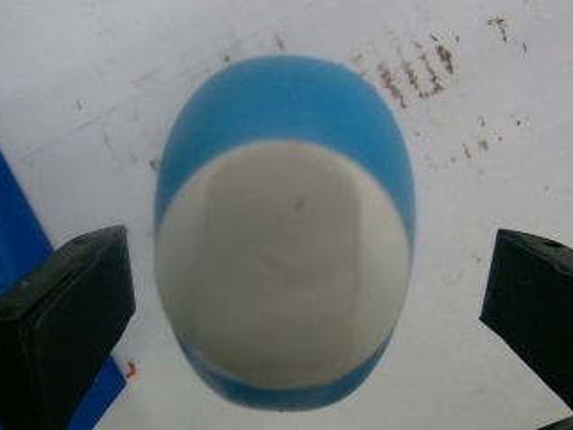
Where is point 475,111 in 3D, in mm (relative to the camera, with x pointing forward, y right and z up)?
(231, 110, 60)

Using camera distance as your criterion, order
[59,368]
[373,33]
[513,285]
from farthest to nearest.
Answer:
[373,33], [513,285], [59,368]

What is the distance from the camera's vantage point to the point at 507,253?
9.1cm

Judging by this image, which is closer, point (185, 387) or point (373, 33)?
point (373, 33)

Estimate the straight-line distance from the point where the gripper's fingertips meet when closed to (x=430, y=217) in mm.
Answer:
151

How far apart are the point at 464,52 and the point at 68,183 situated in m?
0.248

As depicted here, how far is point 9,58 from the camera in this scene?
8.86 inches

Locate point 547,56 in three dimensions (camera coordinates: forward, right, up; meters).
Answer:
(0.227, 0.148, 0.090)

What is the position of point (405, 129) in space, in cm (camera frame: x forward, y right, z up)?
(23.2, 7.0, 5.0)

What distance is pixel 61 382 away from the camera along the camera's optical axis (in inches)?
2.63

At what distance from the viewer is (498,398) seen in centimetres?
25.6

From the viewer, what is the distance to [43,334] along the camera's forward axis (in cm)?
6.1

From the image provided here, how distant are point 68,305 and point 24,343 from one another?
0.012 metres

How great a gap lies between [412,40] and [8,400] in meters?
0.240

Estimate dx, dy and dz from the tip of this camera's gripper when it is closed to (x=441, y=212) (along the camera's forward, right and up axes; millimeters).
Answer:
(125, 89, 9)

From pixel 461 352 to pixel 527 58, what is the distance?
0.591 feet

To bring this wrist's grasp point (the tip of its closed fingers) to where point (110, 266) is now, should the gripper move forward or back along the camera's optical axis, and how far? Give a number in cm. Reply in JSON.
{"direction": "back", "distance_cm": 2.8}

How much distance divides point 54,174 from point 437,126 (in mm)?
234

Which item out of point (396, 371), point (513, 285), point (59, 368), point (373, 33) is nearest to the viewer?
point (59, 368)

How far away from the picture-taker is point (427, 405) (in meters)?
0.257

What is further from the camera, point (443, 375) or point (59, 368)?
point (443, 375)

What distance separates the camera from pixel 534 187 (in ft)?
0.778

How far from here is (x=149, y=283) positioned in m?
0.244

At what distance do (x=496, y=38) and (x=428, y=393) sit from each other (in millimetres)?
220

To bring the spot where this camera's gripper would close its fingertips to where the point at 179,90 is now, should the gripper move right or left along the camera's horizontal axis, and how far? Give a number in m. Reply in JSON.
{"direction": "left", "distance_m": 0.067}

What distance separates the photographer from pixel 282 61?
220 millimetres

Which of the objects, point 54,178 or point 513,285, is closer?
point 513,285
